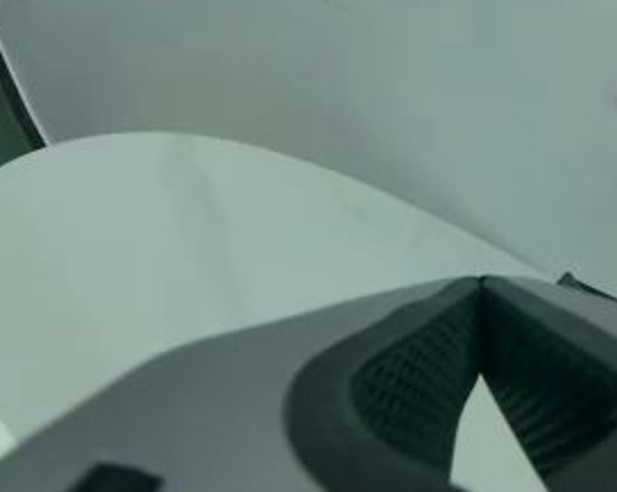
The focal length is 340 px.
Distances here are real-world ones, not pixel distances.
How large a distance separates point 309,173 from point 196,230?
190mm

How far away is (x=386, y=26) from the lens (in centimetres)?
46.4

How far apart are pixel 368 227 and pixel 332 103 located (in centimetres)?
26.0

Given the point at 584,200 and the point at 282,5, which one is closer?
the point at 584,200

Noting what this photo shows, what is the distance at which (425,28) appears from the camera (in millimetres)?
436

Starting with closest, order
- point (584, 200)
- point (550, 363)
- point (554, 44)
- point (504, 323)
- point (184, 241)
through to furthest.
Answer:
point (550, 363)
point (504, 323)
point (184, 241)
point (554, 44)
point (584, 200)

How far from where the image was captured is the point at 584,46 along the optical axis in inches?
12.87

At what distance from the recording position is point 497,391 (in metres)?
0.107

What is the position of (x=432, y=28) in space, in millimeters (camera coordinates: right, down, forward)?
(167, -328, 431)

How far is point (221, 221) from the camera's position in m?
0.328

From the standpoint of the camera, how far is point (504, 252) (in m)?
0.516

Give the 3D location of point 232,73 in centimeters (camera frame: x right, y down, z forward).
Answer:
(-16.3, -30.6, 63.7)

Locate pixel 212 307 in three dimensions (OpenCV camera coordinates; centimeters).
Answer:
(-6.6, 4.3, 26.6)

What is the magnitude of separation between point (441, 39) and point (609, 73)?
0.281m

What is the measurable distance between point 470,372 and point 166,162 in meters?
0.320

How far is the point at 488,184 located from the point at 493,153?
0.178 ft

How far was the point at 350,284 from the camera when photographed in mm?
340

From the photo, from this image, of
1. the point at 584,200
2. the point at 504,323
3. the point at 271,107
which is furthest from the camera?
the point at 271,107

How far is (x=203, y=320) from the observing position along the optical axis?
25.5 centimetres

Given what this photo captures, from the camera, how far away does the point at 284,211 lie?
1.242 feet

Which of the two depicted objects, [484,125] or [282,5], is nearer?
[484,125]

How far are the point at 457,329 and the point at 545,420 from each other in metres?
0.035

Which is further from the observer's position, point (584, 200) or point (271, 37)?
point (271, 37)
